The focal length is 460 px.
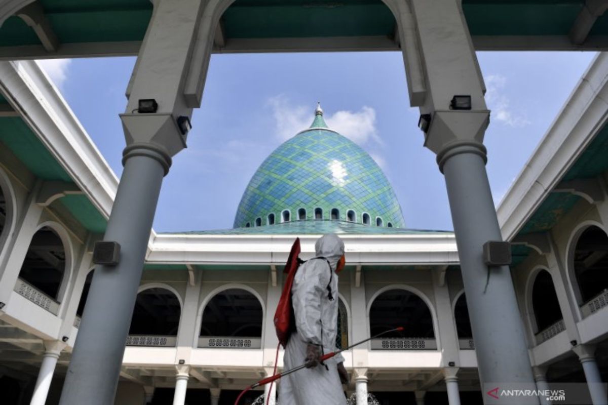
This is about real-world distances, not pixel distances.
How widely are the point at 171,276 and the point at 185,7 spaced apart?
9.97 metres

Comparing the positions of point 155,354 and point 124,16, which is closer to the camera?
point 124,16

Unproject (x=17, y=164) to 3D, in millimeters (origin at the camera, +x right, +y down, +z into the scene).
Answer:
(-5919, -790, 9547)

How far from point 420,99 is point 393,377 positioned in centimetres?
1214

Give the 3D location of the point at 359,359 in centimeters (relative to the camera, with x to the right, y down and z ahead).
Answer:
(143, 406, 1191)

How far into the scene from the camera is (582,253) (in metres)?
13.7

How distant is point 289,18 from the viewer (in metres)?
5.69

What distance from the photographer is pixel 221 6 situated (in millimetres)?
5145

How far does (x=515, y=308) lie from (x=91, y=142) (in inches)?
355

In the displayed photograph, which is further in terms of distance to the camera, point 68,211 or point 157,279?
point 157,279

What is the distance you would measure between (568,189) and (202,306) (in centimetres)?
958

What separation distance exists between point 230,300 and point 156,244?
432 cm

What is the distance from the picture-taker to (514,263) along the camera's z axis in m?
13.2

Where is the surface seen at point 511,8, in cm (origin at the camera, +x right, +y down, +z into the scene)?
(243, -227, 541)

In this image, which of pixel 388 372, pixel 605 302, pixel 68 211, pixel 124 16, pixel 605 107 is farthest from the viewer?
pixel 388 372

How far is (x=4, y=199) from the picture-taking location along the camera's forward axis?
10.5 metres

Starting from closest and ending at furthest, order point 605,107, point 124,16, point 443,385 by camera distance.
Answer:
point 124,16 → point 605,107 → point 443,385

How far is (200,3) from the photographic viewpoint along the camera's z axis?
502cm

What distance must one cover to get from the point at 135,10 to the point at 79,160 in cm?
470

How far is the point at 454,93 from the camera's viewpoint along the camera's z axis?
13.6ft

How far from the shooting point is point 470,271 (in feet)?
11.2

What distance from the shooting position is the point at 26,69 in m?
7.56

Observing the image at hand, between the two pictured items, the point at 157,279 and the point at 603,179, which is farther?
the point at 157,279
